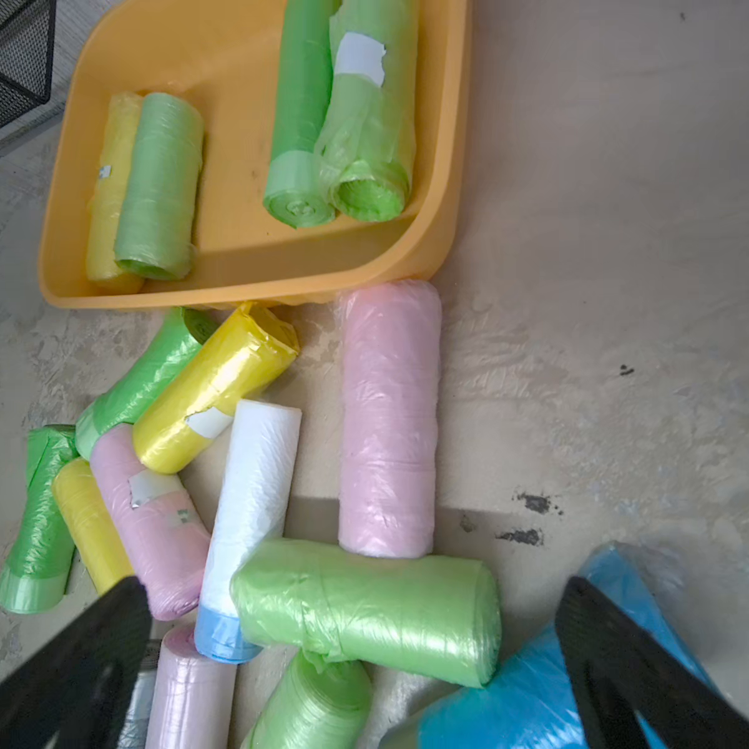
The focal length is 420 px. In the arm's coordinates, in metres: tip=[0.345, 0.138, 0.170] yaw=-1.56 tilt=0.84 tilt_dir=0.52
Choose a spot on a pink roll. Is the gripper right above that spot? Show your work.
Pink roll: at (394, 313)
Where the gripper would land: (491, 538)
Error right in the picture ≈ -0.031 m
Error up in the picture ≈ 0.107 m
Picture right, in the arm's axes = (cos(yaw), sin(yaw)) = (cos(-1.56), sin(-1.56)) = (0.011, -1.000)
Picture up, in the arm's axes = (-sin(yaw), cos(yaw)) = (1.000, 0.011)
Move = error right × picture right + error up × picture up = -0.031 × (0.011, -1.000) + 0.107 × (1.000, 0.011) = (0.107, 0.032) m
Target = tip + move = (0.345, 0.138) + (0.107, 0.032) = (0.452, 0.170) m
Length of the move = √(0.107² + 0.032²) = 0.112 m
Lined up (within 0.02 m)? 0.112 ≥ 0.02, so no
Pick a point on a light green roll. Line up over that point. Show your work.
Light green roll: at (366, 141)
Where the gripper would land: (491, 538)
Error right in the picture ≈ -0.040 m
Error up in the picture ≈ 0.197 m
Picture right, in the arm's axes = (cos(yaw), sin(yaw)) = (cos(-1.56), sin(-1.56)) = (0.011, -1.000)
Picture up, in the arm's axes = (-sin(yaw), cos(yaw)) = (1.000, 0.011)
Move = error right × picture right + error up × picture up = -0.040 × (0.011, -1.000) + 0.197 × (1.000, 0.011) = (0.197, 0.042) m
Target = tip + move = (0.345, 0.138) + (0.197, 0.042) = (0.542, 0.180) m
Length of the move = √(0.197² + 0.042²) = 0.201 m
Lined up before the move (within 0.02 m)? 0.201 ≥ 0.02, so no
